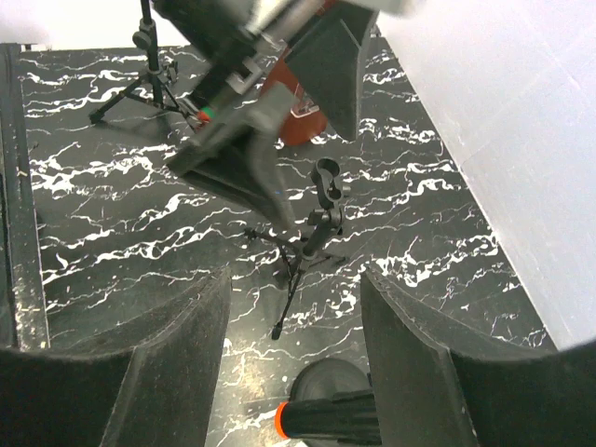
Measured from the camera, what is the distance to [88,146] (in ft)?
1.772

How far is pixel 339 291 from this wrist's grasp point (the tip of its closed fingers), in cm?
40.5

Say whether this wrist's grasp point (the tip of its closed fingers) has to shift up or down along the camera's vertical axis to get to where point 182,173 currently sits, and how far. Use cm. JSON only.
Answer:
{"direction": "up", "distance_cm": 5.0}

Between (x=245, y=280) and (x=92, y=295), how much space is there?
195mm

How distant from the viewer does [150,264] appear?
492 millimetres

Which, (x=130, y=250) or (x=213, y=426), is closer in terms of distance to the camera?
(x=213, y=426)

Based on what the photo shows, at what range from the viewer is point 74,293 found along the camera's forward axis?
455mm

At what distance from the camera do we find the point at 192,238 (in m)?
0.521

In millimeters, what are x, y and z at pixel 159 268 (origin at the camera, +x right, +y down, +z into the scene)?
(-188, 56, 493)

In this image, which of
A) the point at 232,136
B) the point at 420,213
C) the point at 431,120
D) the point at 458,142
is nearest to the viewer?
the point at 232,136

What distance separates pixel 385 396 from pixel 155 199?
49.4 centimetres

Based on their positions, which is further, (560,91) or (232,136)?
(560,91)

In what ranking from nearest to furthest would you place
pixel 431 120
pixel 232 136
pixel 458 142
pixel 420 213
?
1. pixel 232 136
2. pixel 420 213
3. pixel 458 142
4. pixel 431 120

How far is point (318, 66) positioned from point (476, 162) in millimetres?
533

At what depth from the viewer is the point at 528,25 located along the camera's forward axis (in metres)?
0.540

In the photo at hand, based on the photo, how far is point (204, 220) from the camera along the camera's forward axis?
1.762 ft

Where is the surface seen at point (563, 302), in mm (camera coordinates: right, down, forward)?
(421, 119, 572)

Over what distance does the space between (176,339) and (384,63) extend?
822 mm

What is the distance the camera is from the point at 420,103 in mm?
757

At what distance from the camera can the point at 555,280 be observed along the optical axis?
0.578 m

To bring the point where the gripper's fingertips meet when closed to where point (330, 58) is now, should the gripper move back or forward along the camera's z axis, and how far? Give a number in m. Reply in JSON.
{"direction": "forward", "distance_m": 0.082}

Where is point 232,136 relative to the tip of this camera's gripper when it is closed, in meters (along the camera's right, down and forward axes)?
(-0.028, -0.061, 0.016)

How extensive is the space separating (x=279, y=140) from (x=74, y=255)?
356 mm

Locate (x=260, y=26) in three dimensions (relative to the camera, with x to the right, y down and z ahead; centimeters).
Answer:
(-1.5, -8.1, 14.6)

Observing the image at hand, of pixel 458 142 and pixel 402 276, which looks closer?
pixel 402 276

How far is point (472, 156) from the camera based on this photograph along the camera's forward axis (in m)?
0.676

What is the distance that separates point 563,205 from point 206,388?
61.6 cm
